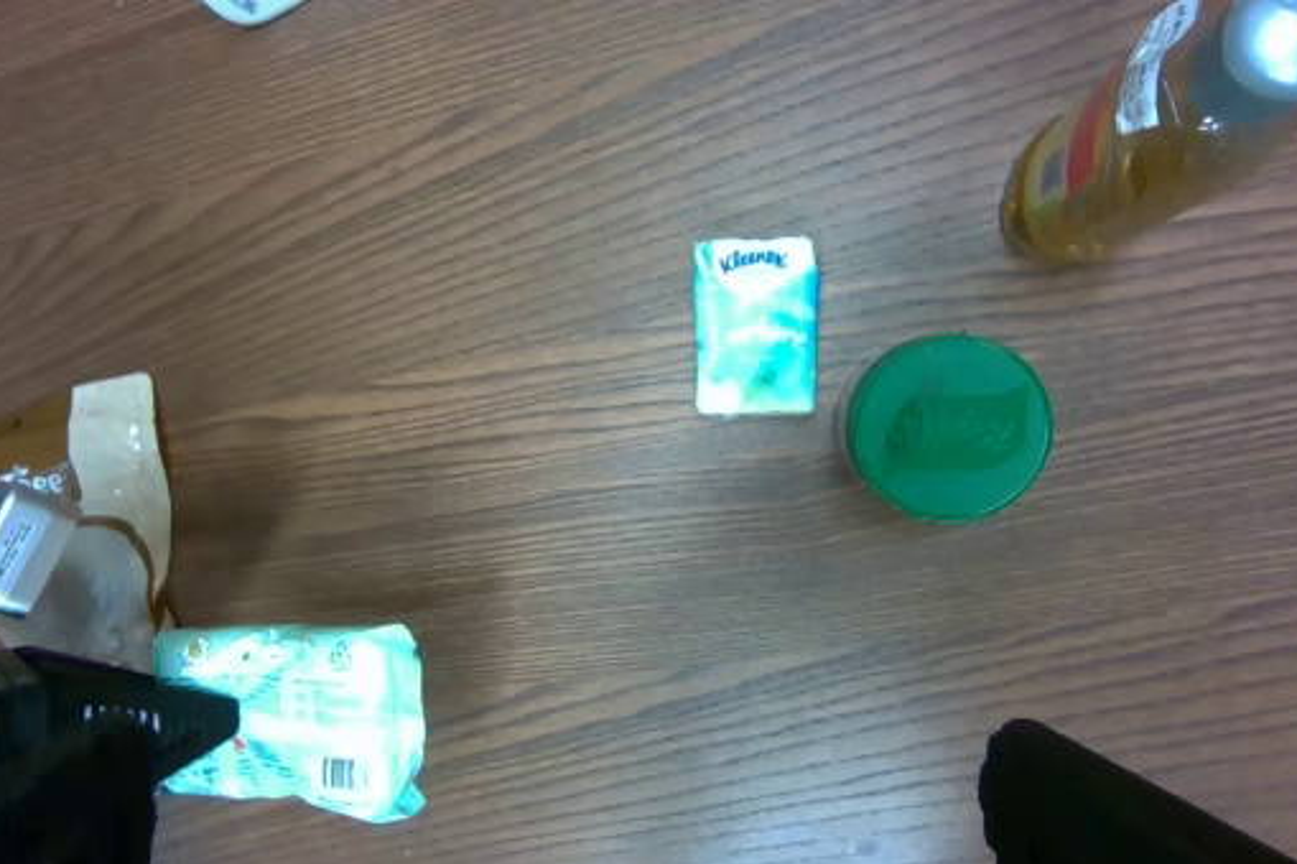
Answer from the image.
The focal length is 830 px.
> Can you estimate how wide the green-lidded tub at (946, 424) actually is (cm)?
6.7
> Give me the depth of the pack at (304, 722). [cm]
32.4
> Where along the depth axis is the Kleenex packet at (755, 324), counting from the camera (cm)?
35.0
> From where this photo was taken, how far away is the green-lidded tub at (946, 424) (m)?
0.283
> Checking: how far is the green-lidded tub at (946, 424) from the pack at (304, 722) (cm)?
26.5
